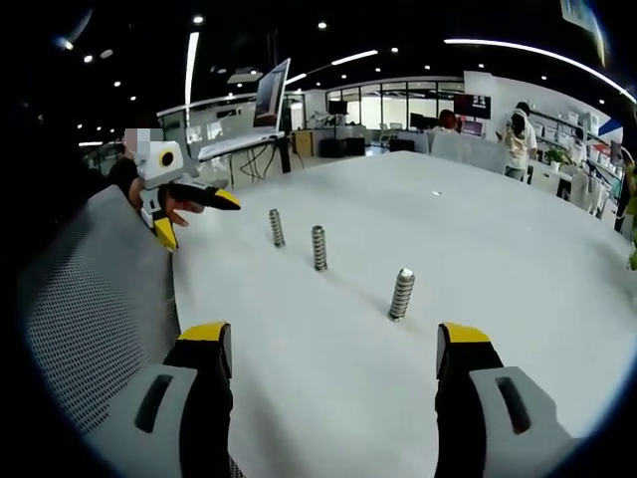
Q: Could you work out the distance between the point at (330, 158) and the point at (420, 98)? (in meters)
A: 3.15 m
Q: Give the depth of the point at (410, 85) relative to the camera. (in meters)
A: 4.50 m
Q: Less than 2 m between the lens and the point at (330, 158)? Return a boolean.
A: False
